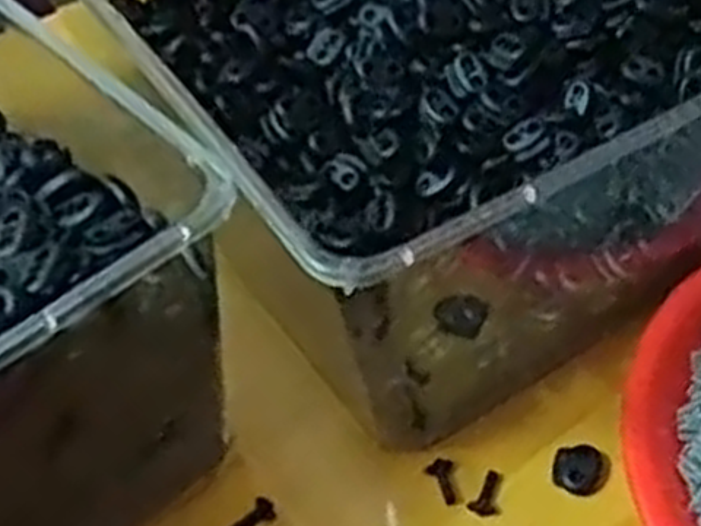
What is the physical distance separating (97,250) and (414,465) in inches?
6.27

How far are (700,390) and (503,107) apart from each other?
6.01 inches

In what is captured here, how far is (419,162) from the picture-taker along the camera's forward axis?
518 mm

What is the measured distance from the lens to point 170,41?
1.847 feet

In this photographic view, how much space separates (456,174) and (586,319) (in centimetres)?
8.8

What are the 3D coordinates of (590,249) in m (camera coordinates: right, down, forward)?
(0.100, -0.006, 0.486)

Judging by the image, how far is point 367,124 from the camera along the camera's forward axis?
533 mm

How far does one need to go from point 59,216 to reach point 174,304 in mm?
52

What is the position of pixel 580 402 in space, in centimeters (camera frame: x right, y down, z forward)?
(9.6, 5.9, 48.4)

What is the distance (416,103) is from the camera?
530mm

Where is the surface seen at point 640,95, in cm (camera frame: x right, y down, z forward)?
(13.4, -7.9, 53.5)

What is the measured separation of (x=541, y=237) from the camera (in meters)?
0.495

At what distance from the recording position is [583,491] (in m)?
0.453

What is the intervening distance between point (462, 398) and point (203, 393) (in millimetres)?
97

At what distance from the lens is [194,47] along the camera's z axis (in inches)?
22.37

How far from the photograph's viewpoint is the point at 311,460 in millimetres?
620

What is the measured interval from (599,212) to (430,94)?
0.313ft

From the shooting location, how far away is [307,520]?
62.2 cm
